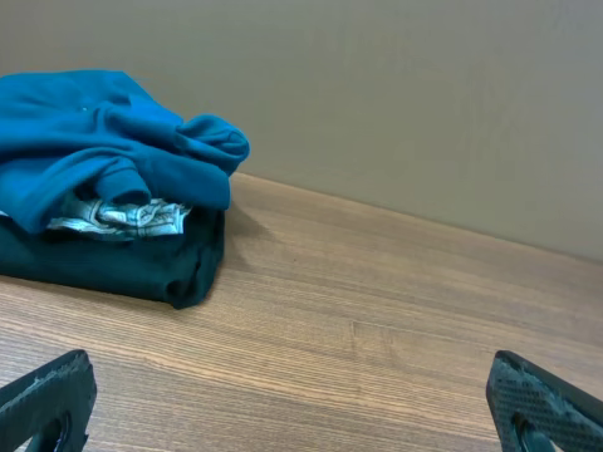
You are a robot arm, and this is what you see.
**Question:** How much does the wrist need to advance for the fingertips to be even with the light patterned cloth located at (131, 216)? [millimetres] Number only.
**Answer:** 229

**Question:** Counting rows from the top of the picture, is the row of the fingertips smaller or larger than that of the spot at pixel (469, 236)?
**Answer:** larger

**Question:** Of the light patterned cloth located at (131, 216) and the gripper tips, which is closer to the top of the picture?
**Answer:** the light patterned cloth located at (131, 216)

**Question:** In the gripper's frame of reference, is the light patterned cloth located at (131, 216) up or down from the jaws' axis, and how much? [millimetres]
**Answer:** down by 66

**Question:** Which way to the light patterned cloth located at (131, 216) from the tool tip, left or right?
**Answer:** left

